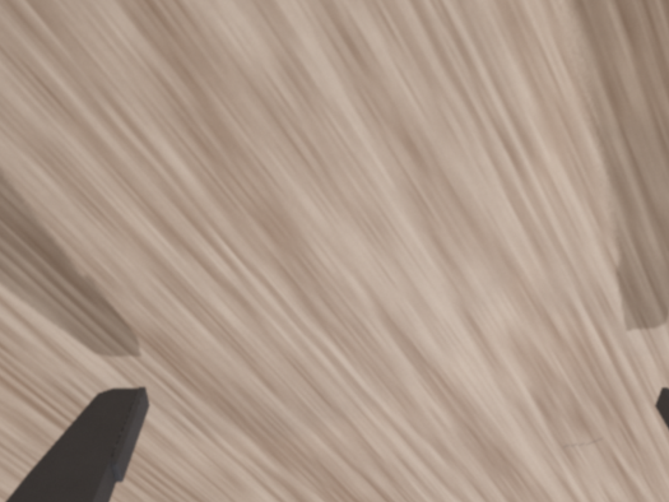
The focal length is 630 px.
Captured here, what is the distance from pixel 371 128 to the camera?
83mm

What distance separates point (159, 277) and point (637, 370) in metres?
0.081

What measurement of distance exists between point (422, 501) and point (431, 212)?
0.065 m

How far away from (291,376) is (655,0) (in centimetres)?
7.5

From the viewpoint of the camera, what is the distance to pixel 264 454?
0.115m

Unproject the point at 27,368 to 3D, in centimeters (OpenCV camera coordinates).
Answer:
(-4.9, 1.9, 10.3)

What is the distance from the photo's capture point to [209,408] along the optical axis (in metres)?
0.109

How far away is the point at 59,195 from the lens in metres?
0.087

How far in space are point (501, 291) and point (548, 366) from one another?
0.062 ft

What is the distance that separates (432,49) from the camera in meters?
0.078

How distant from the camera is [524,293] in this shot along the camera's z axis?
0.098m

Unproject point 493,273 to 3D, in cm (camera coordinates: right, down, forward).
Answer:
(2.4, 0.3, 9.6)

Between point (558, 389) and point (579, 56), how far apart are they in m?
0.058

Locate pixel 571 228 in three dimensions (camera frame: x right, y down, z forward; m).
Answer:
(0.035, -0.003, 0.092)

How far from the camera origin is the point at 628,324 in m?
0.102

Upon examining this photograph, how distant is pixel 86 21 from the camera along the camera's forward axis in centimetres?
7.5

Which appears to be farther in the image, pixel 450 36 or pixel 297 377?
pixel 297 377

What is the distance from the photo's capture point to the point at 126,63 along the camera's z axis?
78 mm

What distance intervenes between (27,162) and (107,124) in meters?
0.012
